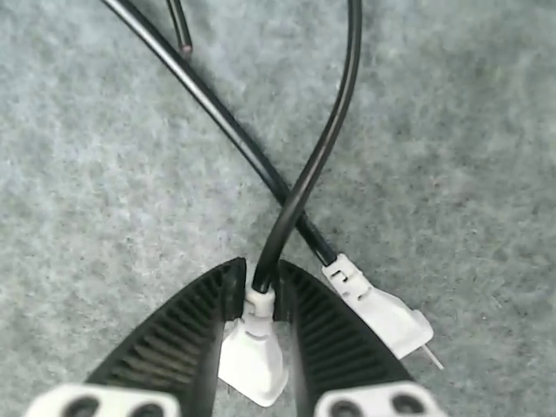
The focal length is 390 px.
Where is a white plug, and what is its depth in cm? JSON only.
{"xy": [402, 327], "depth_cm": 13.0}
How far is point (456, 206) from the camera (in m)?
0.134
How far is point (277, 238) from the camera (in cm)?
12.5
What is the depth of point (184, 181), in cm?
13.2
